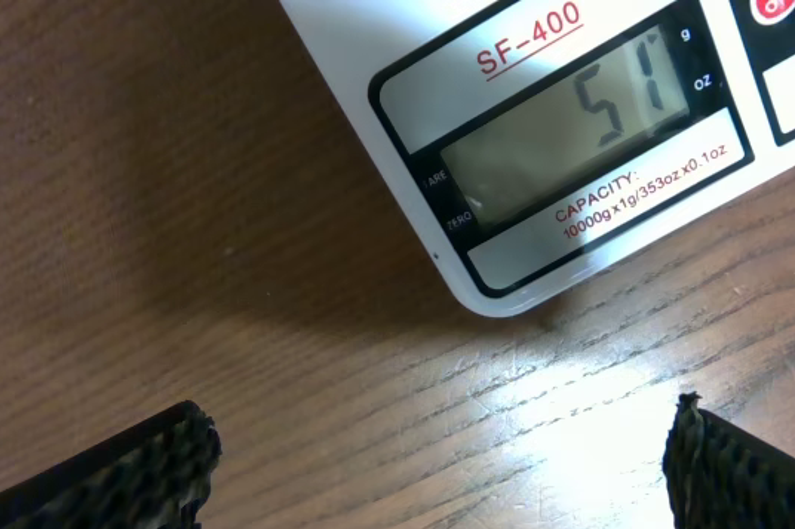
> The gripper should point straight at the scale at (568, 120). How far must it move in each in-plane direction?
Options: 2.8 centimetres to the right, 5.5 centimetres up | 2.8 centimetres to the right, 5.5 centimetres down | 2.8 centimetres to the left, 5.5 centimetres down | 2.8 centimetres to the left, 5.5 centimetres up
2.8 centimetres to the right, 5.5 centimetres up
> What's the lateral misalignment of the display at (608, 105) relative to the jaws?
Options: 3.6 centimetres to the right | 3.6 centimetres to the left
3.6 centimetres to the right
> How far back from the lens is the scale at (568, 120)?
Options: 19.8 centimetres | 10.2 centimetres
10.2 centimetres
